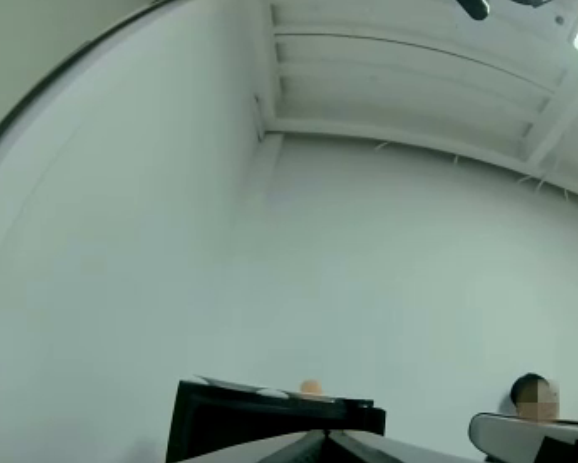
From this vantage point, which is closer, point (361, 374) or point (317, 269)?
point (361, 374)

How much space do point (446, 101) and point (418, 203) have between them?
83.4 cm

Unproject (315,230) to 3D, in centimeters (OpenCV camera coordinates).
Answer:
(15.5, -0.8, 149.9)

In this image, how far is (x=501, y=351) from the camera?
945 millimetres

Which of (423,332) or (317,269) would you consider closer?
(423,332)

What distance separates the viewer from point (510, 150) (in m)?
1.595

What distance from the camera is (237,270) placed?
138.5 centimetres

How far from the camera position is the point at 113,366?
0.624 m

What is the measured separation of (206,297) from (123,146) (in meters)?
0.768

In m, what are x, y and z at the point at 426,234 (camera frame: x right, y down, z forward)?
(0.812, -0.017, 1.401)

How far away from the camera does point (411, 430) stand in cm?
81.8

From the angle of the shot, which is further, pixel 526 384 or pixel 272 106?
pixel 272 106

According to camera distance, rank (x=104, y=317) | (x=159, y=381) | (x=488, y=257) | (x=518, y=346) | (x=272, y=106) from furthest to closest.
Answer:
(x=272, y=106) > (x=488, y=257) > (x=518, y=346) > (x=159, y=381) > (x=104, y=317)

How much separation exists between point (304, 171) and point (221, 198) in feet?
2.089

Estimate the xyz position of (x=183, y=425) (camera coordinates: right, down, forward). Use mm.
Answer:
(-190, 306, 330)

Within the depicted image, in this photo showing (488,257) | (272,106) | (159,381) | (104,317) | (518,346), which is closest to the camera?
(104,317)

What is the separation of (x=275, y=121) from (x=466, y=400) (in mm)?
2169

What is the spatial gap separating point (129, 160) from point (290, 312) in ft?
3.073

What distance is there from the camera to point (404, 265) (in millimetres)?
1299

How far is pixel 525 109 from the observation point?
4.578 feet

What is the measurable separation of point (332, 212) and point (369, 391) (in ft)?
3.429

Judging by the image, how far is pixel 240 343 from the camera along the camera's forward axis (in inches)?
46.02

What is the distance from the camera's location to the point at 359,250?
1.389m
